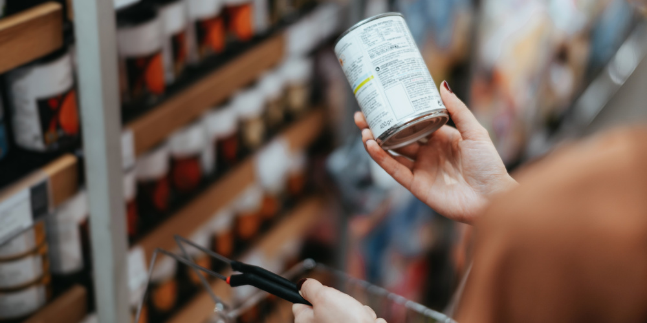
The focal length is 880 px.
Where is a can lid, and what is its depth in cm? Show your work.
Position in the image: (364, 22)
Edge pixels: (332, 45), (399, 12)
Apparent size = sqrt((399 - 332)^2 + (45 - 12)^2) = 75 px
Actual size: about 6.9 cm
Distance from the camera = focal length * actual size / apparent size = 880 * 6.9 / 75 = 81.0 cm
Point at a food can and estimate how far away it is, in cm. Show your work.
Position in the image: (390, 80)
Edge pixels: (363, 20), (417, 139)
Apparent size = sqrt((417 - 363)^2 + (139 - 20)^2) = 131 px
Actual size: about 12.2 cm
Distance from the camera = focal length * actual size / apparent size = 880 * 12.2 / 131 = 82.0 cm
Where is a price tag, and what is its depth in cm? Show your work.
Position in the image: (136, 269)
Edge pixels: (136, 290), (137, 247)
Apparent size = sqrt((137 - 136)^2 + (290 - 247)^2) = 43 px
Actual size: about 5.0 cm
Distance from the camera = focal length * actual size / apparent size = 880 * 5.0 / 43 = 102.3 cm
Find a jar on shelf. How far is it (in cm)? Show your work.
Position in the image: (44, 103)
Edge pixels: (43, 151), (45, 57)
Apparent size = sqrt((45 - 43)^2 + (151 - 57)^2) = 94 px
Actual size: about 9.4 cm
Distance from the camera = focal length * actual size / apparent size = 880 * 9.4 / 94 = 88.0 cm
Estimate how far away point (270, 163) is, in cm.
126.1
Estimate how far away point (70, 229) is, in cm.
93.4
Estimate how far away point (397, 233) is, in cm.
149.7
